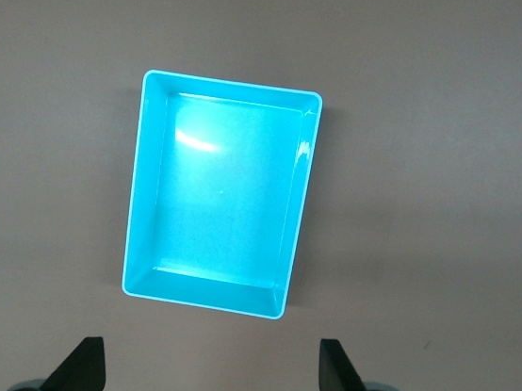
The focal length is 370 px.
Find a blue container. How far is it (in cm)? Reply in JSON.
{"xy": [218, 208], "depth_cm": 61.1}
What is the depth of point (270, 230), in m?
0.61
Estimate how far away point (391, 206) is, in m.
0.60
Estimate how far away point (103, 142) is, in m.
0.60
